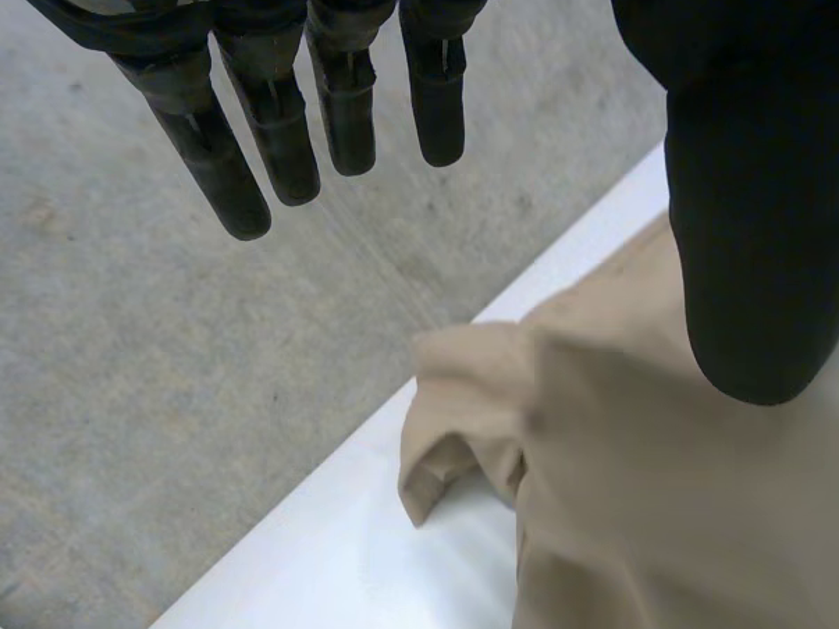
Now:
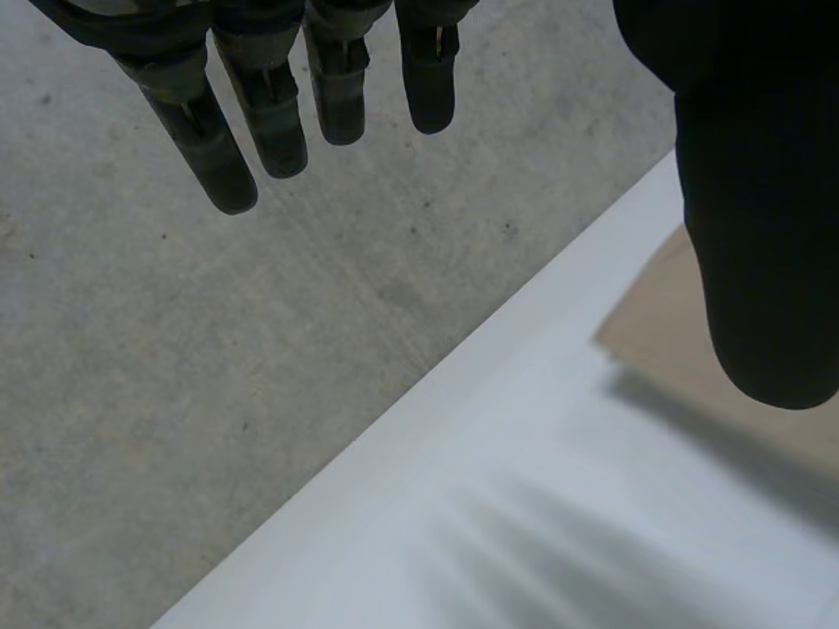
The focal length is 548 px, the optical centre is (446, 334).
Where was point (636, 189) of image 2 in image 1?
[647, 162]
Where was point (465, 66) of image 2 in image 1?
[477, 42]
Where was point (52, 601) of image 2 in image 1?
[105, 560]
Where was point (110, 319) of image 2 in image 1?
[146, 297]
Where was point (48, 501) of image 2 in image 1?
[96, 469]
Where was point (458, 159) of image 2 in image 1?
[473, 135]
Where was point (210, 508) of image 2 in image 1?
[245, 474]
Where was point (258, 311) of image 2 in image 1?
[284, 287]
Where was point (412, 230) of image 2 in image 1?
[429, 206]
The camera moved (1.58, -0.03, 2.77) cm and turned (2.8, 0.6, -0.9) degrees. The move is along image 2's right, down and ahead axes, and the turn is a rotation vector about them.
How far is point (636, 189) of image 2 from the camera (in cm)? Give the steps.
Same point in image 1: (647, 162)
Lens distortion: small
Without the rotation = (647, 162) rotated by (-2.8, -0.6, 0.9) degrees = (640, 195)
Parallax in y = 195 − 189 = 6 px, too small to triangulate
Depth ≈ 79.4 cm
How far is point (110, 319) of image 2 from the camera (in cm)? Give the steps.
Same point in image 1: (146, 297)
Lens distortion: small
Without the rotation = (146, 297) rotated by (-2.8, -0.6, 0.9) degrees = (140, 319)
Parallax in x = 140 − 110 = 30 px
Pixels from centre = 140 − 446 = -306 px
Depth = (focal length × move right − pixels from centre × move ahead) / parallax = (548 × 1.58 − (-306) × 2.77) / 30 = (865.84 − (-847.62)) / 30 = 1713.46 / 30 = 57.1 cm
